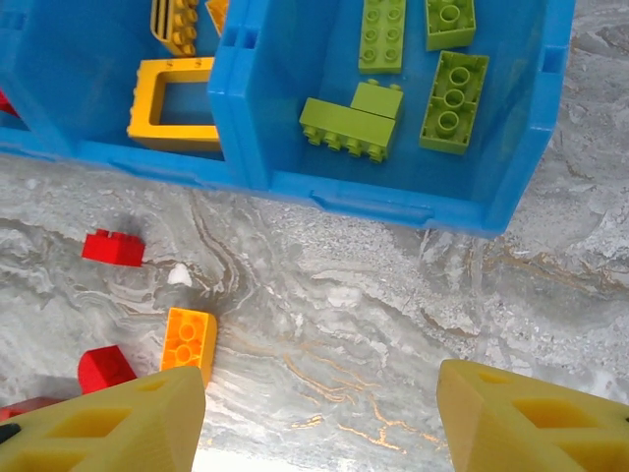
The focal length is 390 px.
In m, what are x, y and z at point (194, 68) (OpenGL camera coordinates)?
(-0.093, 0.128, -0.291)

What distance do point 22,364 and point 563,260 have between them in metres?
0.434

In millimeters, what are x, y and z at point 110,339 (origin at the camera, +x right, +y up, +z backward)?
(-168, -85, -312)

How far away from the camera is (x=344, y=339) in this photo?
0.274 meters

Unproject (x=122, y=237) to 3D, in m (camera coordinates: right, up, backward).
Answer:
(-0.150, -0.001, -0.296)

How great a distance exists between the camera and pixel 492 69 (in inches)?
10.66

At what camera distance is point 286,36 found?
22.6 centimetres

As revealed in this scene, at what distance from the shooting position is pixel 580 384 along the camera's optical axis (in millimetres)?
240

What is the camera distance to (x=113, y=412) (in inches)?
2.77

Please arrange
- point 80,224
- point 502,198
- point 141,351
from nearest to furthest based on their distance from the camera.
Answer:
point 502,198 → point 141,351 → point 80,224

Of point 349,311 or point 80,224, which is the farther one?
point 80,224

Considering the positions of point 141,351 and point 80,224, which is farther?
point 80,224

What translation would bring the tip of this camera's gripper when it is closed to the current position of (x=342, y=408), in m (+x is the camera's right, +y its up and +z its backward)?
(0.018, -0.085, -0.174)

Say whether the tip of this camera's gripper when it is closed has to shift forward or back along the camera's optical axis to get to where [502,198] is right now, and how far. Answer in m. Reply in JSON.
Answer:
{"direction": "forward", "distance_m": 0.099}

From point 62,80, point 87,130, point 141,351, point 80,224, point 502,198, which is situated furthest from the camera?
point 80,224

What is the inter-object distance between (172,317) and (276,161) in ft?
0.453

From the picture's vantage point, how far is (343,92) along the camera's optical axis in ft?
0.968

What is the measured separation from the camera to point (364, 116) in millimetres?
257

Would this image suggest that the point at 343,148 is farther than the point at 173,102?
No

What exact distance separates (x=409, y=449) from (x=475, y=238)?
150 millimetres

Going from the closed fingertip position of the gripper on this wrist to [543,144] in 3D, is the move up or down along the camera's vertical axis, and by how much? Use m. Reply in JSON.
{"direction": "up", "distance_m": 0.075}

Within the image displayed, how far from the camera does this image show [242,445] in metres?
0.278

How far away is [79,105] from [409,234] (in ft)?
0.826

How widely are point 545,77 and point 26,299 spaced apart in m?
0.413

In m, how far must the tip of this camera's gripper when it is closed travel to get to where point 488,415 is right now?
0.039

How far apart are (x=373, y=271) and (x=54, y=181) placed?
0.298 meters

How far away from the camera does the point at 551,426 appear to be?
0.233 feet
